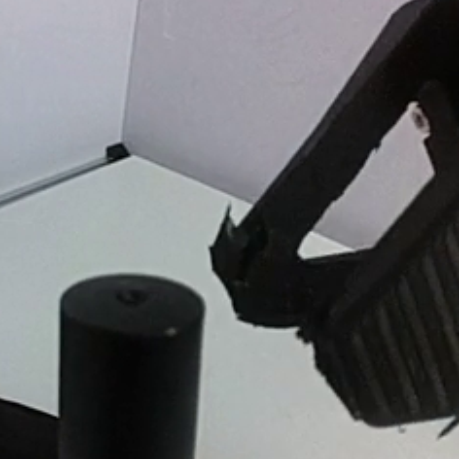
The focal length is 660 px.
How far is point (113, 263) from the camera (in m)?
0.637
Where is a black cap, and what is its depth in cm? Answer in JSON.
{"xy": [131, 341], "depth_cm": 6.5}
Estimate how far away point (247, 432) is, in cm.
45.5
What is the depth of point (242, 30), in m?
0.751
